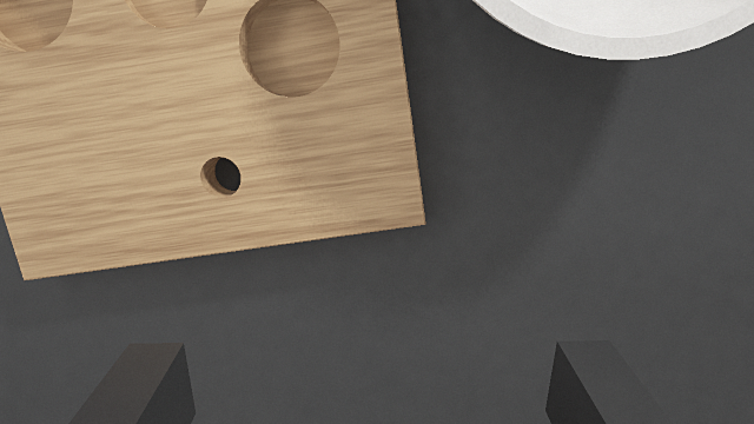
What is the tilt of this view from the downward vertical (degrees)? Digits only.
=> 12
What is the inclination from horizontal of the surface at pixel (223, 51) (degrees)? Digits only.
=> 0
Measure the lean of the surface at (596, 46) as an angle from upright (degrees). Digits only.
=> 90
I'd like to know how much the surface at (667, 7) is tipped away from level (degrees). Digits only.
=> 62
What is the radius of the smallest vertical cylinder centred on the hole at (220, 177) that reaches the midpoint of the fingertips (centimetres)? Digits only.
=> 6
